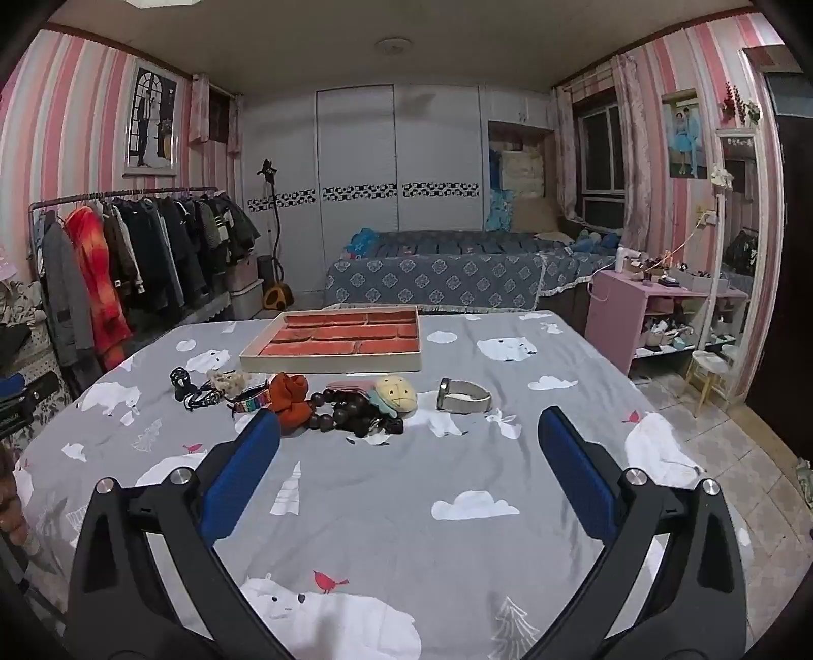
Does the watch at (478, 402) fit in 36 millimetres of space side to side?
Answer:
No.
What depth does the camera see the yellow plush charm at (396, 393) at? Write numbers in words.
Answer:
Three hundred ninety-four millimetres.
